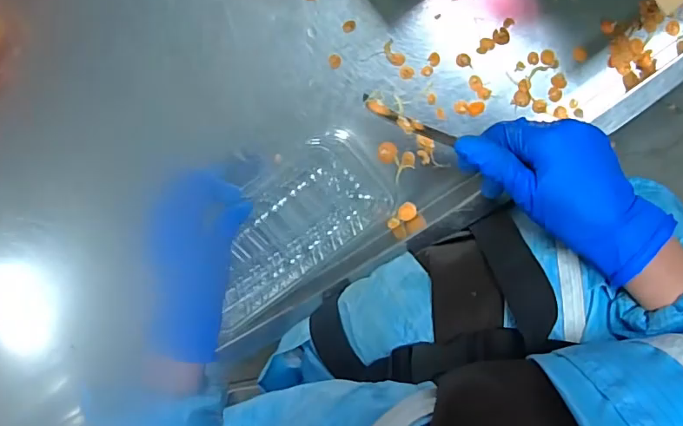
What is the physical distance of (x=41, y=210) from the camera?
0.554 metres

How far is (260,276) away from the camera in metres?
0.515

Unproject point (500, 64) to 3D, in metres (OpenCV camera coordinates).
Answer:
(0.138, -0.129, 0.439)

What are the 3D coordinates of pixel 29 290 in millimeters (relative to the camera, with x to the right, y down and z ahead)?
(-394, 106, 592)

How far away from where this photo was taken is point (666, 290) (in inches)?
11.82

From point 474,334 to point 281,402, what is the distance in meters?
0.139

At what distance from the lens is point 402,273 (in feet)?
1.346

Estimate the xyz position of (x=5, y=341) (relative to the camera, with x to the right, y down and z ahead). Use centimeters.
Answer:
(-47.0, 19.0, 62.9)

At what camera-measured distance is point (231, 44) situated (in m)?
0.469

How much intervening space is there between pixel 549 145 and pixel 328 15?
0.772ft

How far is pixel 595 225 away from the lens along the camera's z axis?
1.026 ft

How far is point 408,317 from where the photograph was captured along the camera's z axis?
0.372 metres

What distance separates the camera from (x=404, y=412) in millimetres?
238

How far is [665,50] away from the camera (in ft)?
1.345
